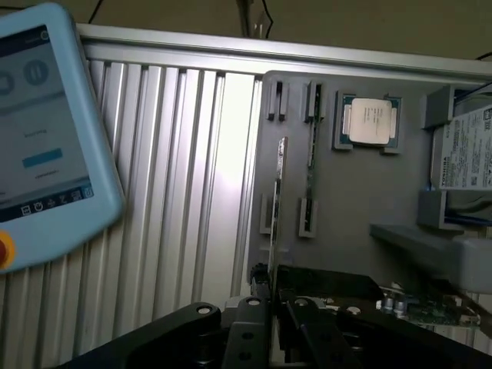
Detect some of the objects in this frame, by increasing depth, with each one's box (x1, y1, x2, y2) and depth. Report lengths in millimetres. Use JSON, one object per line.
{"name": "green circuit board", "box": [381, 288, 480, 327], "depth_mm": 228}
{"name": "light blue tablet controller", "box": [0, 4, 124, 273], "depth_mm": 275}
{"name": "gray plastic tray", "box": [249, 73, 444, 283], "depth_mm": 290}

